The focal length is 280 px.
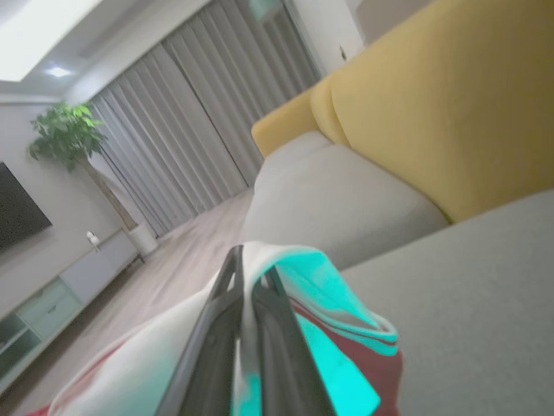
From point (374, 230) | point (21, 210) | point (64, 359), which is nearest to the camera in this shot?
point (374, 230)

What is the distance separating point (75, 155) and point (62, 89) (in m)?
1.142

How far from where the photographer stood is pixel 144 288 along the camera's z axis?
2.290 meters

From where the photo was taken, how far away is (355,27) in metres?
1.688

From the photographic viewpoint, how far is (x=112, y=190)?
3652 mm

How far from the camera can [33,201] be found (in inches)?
97.33

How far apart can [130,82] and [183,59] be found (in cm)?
75.0

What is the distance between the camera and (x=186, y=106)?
365.8 centimetres

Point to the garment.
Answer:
(330, 300)

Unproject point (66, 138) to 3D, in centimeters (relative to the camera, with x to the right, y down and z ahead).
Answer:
(-231.3, -77.8, 294.1)

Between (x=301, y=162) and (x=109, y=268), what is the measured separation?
223.4 cm

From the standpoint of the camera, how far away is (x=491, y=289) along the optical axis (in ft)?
1.019

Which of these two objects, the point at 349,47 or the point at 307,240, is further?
the point at 349,47

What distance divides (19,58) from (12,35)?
0.329 m

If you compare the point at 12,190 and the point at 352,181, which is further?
the point at 12,190

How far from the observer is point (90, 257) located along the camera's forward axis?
2.439 meters

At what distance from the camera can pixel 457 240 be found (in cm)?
41.7

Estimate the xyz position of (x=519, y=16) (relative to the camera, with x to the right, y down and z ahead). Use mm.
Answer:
(356, -281, 456)
